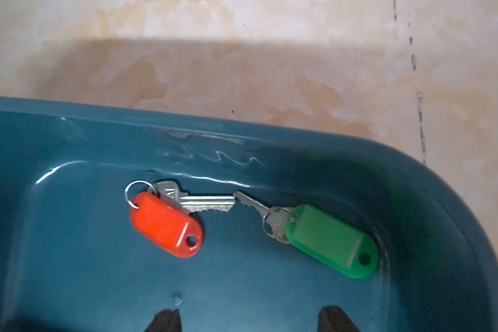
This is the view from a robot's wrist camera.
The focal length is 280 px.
| the red-tagged key seen at (170,227) breadth | 0.9 in |
| real length of the red-tagged key seen at (170,227) | 1.7 in |
| the green-tagged key seen at (341,246) camera distance | 5.6 in |
